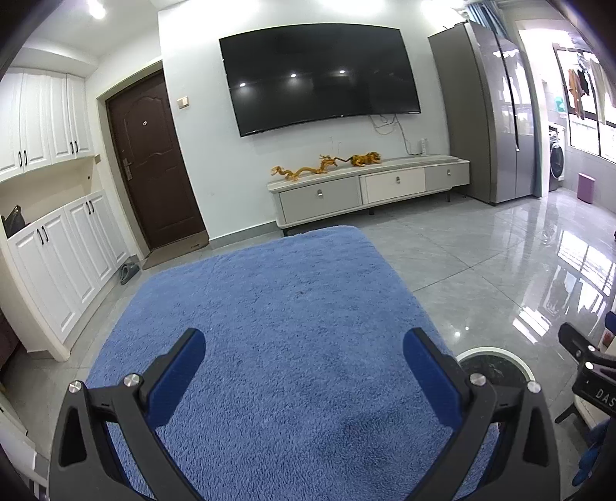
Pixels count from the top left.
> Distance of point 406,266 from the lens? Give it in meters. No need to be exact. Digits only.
1.15
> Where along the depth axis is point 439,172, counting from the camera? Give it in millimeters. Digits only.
1675
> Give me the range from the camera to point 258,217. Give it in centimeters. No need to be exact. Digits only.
187
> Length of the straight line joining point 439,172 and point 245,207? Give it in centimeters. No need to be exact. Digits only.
166
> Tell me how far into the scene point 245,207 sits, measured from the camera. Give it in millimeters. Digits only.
1817
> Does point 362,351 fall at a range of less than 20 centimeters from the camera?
Nope
